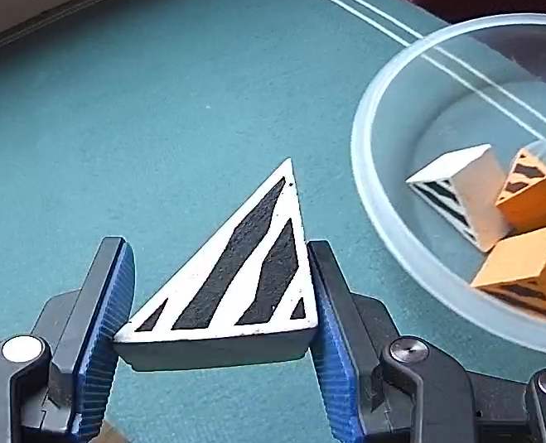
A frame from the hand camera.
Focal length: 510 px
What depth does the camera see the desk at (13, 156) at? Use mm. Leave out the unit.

325

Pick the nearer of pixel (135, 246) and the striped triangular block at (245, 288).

striped triangular block at (245, 288)

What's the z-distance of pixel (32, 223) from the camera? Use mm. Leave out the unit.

280

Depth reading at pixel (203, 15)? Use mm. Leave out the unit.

409

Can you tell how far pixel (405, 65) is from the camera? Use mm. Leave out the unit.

272

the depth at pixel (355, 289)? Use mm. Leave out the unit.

228

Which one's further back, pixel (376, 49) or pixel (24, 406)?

pixel (376, 49)

